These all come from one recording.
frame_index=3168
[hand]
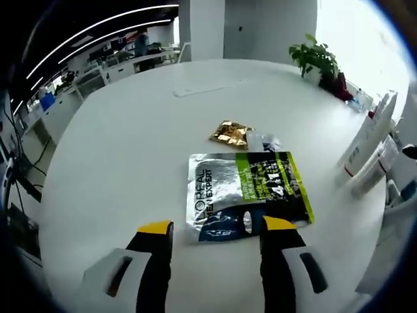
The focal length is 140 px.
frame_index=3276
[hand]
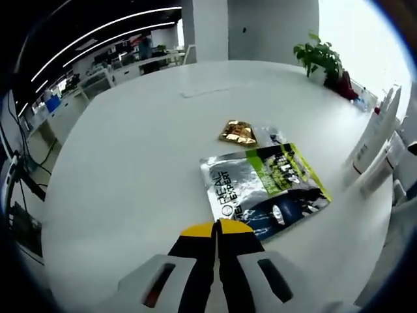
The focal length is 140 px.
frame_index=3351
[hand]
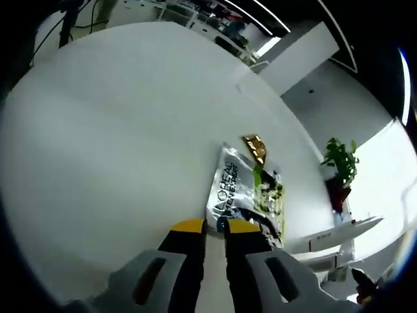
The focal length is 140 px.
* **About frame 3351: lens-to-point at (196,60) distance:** 12.1 inches
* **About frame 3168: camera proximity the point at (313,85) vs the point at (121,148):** The point at (121,148)
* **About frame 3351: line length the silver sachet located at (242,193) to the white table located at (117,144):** 6.0 inches
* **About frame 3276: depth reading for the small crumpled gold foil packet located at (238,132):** 8.9 inches
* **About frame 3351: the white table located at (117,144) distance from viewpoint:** 4.2 inches
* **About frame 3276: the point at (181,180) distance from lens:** 6.7 inches
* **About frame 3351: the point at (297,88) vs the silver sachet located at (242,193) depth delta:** 98.2 inches
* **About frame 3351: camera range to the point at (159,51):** 9.2 inches
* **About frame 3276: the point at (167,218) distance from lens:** 5.3 inches
